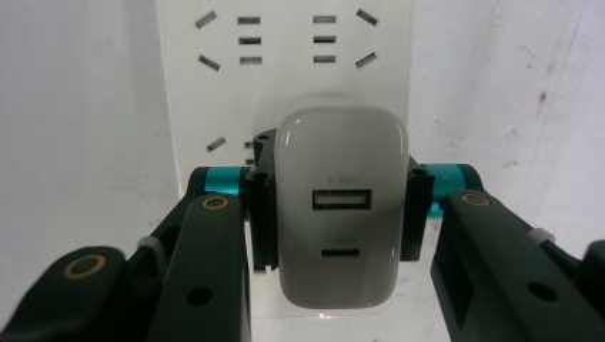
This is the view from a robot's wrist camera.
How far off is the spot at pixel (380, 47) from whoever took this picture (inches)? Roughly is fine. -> 4 in
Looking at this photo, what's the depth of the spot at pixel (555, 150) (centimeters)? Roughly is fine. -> 15 cm
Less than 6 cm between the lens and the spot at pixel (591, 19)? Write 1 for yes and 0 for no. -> 0
